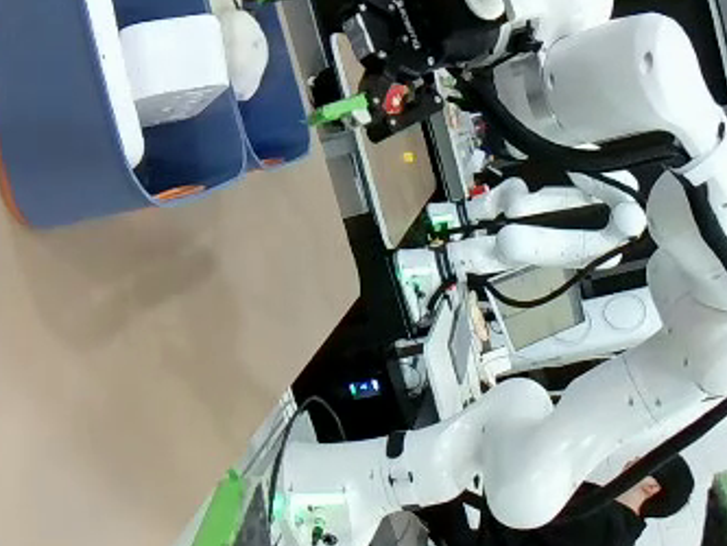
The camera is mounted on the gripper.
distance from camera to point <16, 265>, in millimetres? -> I'd estimate 455 mm.
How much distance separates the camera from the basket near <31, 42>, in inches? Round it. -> 17 in, roughly.
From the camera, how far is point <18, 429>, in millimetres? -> Roughly 421 mm from the viewpoint.
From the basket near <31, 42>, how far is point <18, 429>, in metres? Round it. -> Estimated: 0.22 m.
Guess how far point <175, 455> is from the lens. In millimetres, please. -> Its depth is about 582 mm.
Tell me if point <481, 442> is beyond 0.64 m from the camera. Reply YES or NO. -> YES
